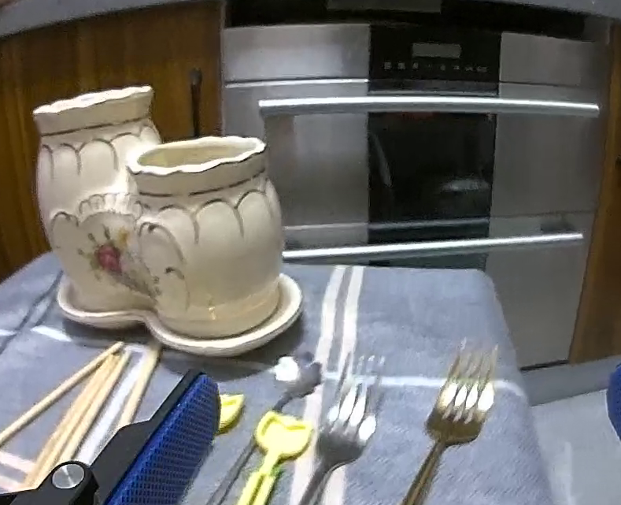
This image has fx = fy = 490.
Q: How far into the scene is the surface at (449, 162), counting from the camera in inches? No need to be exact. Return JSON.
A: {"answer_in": 27}
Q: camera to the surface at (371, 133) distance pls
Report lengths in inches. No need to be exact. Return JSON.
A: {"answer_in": 26}
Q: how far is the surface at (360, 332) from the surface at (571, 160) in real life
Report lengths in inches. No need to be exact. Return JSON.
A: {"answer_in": 22}
